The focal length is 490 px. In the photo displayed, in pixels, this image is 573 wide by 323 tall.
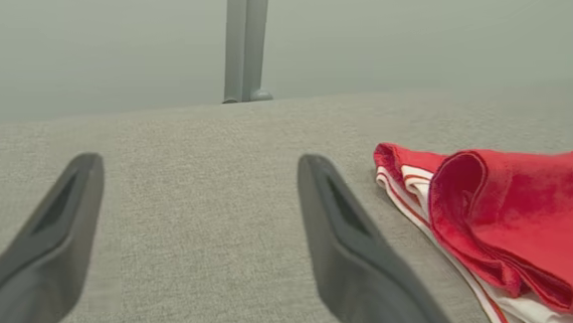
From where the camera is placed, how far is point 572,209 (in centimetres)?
32.7

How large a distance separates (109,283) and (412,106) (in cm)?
36.4

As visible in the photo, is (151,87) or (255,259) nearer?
(255,259)

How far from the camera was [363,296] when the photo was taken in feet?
0.28

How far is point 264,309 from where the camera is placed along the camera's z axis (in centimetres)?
26.4

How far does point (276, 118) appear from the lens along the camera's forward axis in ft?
1.54

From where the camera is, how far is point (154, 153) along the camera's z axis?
386 mm

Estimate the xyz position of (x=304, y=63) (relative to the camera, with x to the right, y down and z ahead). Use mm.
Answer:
(28, -167, 857)

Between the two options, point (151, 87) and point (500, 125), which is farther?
point (151, 87)

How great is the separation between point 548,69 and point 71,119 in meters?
0.93

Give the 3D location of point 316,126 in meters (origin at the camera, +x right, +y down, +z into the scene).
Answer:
(0.025, -0.032, 0.458)

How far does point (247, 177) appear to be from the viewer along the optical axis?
367mm

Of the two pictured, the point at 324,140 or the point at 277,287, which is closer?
the point at 277,287

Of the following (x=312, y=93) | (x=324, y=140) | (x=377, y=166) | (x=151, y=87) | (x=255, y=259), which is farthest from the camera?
(x=312, y=93)

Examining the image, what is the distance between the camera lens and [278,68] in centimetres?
84.5

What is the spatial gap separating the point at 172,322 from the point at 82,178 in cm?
17.9

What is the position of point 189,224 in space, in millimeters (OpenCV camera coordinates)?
(-62, 41, 312)

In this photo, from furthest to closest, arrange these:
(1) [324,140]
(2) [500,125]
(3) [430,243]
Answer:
1. (2) [500,125]
2. (1) [324,140]
3. (3) [430,243]

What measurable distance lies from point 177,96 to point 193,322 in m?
0.58

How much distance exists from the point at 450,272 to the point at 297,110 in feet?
0.76

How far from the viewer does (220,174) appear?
1.200 feet

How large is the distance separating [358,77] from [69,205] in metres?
0.85

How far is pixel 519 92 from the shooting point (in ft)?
1.95
